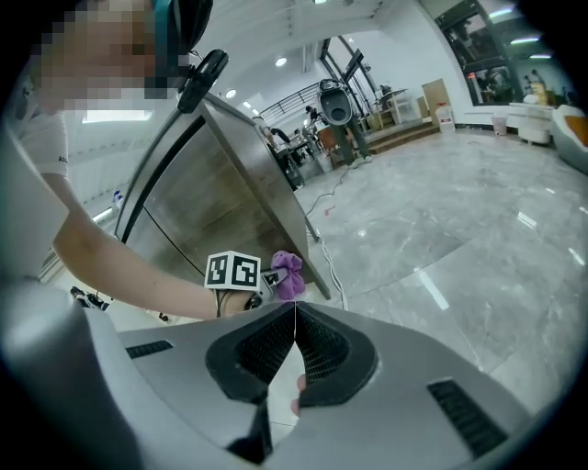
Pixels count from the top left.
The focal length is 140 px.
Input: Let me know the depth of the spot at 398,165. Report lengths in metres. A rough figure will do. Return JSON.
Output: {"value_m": 1.2}
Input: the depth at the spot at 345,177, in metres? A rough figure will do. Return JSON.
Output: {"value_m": 1.7}
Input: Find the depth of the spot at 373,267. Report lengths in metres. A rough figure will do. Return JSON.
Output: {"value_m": 0.5}
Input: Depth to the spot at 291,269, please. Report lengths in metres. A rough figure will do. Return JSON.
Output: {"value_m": 0.4}
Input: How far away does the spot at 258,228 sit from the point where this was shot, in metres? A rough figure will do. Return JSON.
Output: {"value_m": 0.4}
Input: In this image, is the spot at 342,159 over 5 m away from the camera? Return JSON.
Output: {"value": false}
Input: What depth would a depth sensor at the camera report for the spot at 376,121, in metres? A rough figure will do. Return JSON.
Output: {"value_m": 3.0}
